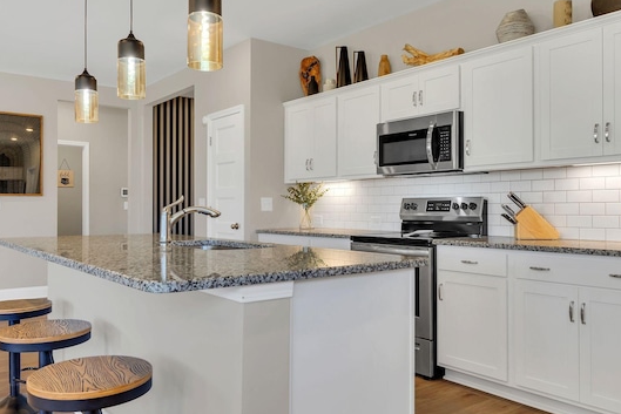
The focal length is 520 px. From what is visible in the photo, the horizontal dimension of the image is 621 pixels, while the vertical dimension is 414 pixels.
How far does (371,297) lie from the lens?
1.89 m

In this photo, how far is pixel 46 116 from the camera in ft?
21.2

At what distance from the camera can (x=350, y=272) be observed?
1698 mm

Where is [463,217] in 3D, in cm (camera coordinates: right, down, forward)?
(111, 8, 377)

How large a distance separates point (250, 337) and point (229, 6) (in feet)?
10.9

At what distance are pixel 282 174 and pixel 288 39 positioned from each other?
1.29 metres

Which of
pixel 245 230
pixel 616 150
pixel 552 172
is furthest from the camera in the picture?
pixel 245 230

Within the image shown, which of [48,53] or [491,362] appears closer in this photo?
[491,362]

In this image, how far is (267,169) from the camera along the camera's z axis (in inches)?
198

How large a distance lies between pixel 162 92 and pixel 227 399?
5.52 meters

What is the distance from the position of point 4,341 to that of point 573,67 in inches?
126

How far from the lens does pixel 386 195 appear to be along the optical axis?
4484 millimetres

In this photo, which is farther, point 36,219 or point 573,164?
point 36,219

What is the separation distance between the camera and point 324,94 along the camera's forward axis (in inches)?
183

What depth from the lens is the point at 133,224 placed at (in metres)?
7.12

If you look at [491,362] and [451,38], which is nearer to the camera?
[491,362]

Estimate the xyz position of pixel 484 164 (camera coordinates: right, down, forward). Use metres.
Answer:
(1.14, -0.28, 3.42)

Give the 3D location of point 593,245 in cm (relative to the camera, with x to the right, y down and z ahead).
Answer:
(148, 20, 272)

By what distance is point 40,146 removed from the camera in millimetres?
6385

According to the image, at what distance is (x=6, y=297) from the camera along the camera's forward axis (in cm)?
619

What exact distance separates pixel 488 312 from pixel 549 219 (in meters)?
0.78

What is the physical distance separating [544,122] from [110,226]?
6.85 m

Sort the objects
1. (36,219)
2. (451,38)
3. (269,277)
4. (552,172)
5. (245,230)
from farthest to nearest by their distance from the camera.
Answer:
(36,219)
(245,230)
(451,38)
(552,172)
(269,277)
